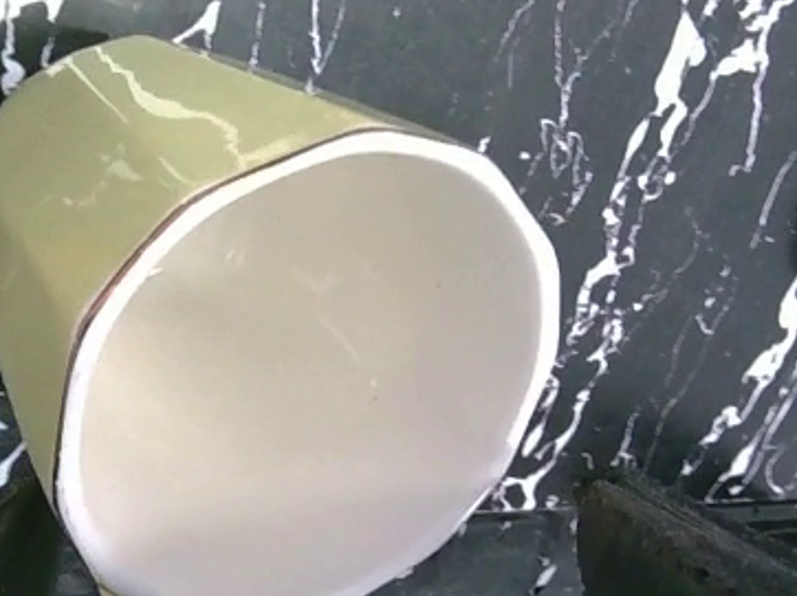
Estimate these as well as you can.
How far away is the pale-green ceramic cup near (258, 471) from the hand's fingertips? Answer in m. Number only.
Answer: 0.01
